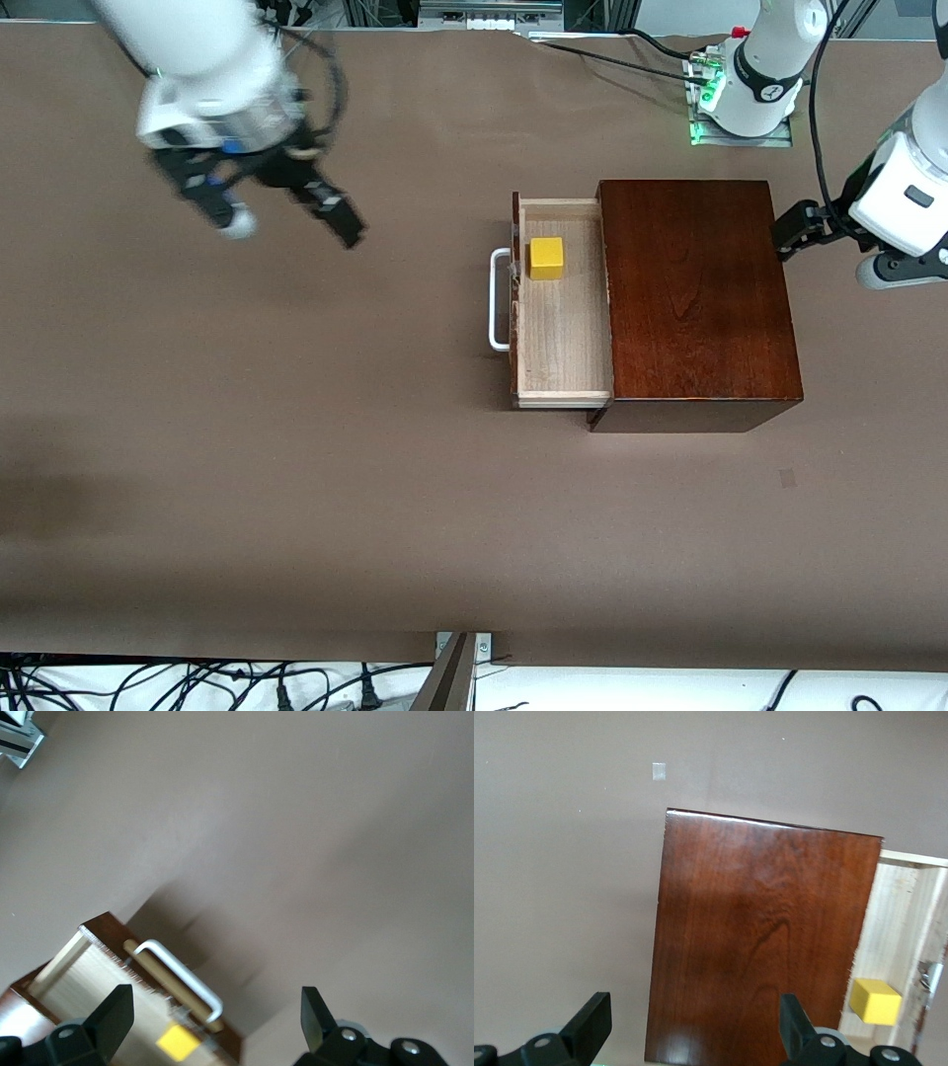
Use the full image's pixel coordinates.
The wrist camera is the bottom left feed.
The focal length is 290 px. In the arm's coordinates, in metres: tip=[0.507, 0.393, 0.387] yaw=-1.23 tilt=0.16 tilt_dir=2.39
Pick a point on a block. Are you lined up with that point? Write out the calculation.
Block: pixel (181, 1041)
Going straight down, the gripper lands at: (261, 882)
Error right in the picture ~ -0.112 m
Error up in the picture ~ -0.227 m
Picture right, in the arm's axes = (cos(yaw), sin(yaw)) = (cos(-1.23), sin(-1.23)) = (0.334, -0.942)
Picture up, in the arm's axes = (-sin(yaw), cos(yaw)) = (0.942, 0.334)
Move = error right * picture right + error up * picture up = -0.112 * (0.334, -0.942) + (-0.227) * (0.942, 0.334) = (-0.251, 0.030) m
Goal = tip + move = (0.507, 0.393) + (-0.251, 0.030) = (0.256, 0.423) m
Distance to move = sqrt((-0.251)**2 + 0.030**2) = 0.253 m
Lined up (within 0.02 m)? 0.253 >= 0.02, so no
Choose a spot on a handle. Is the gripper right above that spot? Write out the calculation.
Handle: pixel (182, 970)
Going straight down, the gripper lands at: (261, 882)
Error right in the picture ~ -0.111 m
Error up in the picture ~ -0.115 m
Picture right, in the arm's axes = (cos(yaw), sin(yaw)) = (cos(-1.23), sin(-1.23)) = (0.334, -0.942)
Picture up, in the arm's axes = (-sin(yaw), cos(yaw)) = (0.942, 0.334)
Move = error right * picture right + error up * picture up = -0.111 * (0.334, -0.942) + (-0.115) * (0.942, 0.334) = (-0.145, 0.066) m
Goal = tip + move = (0.507, 0.393) + (-0.145, 0.066) = (0.362, 0.459) m
Distance to move = sqrt((-0.145)**2 + 0.066**2) = 0.159 m
Lined up (within 0.02 m)? 0.159 >= 0.02, so no
